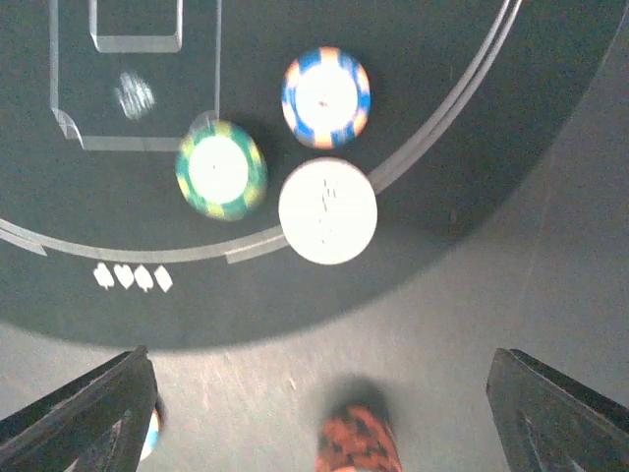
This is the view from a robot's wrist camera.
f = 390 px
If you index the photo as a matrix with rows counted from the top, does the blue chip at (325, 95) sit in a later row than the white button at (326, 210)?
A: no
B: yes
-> A
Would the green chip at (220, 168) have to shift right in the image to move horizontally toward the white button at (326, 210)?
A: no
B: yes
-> B
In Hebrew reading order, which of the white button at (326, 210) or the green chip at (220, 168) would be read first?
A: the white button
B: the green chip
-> A
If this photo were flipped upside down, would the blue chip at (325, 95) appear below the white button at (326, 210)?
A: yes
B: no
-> A
